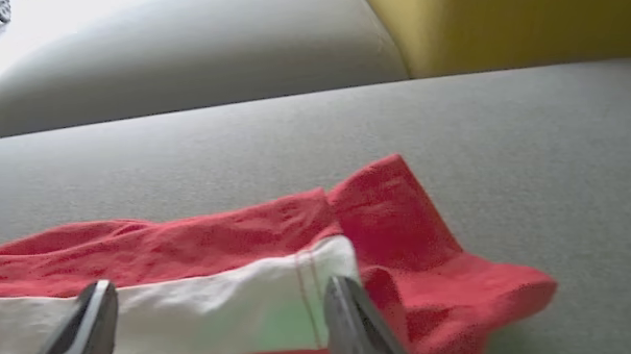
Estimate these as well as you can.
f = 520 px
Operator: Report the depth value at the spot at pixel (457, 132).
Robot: That's 33.4 cm.
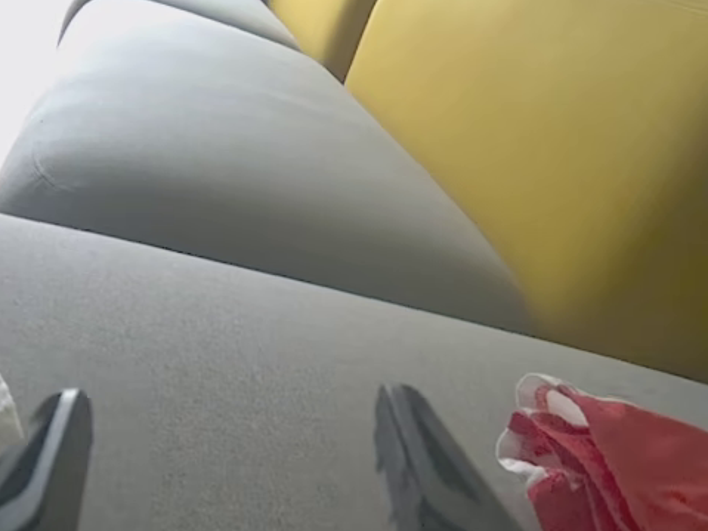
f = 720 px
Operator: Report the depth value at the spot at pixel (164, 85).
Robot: That's 92.4 cm.
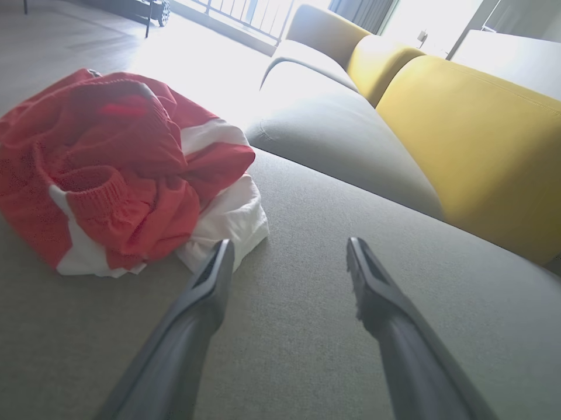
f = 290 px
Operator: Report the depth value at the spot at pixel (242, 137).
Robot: That's 30.3 cm.
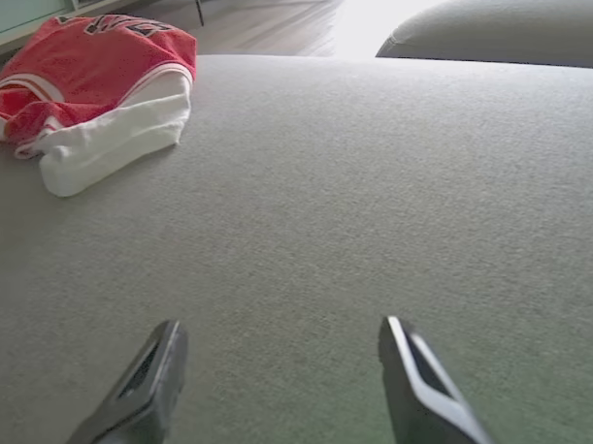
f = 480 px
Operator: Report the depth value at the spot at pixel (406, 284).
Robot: That's 19.1 cm.
